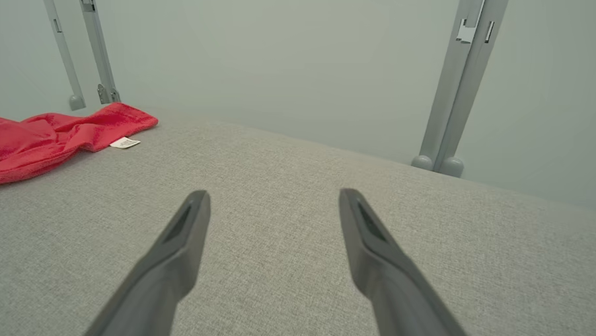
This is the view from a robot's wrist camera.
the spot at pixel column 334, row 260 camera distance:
25.3 cm
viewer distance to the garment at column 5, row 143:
33.1 cm
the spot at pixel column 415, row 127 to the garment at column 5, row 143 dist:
66.3 cm
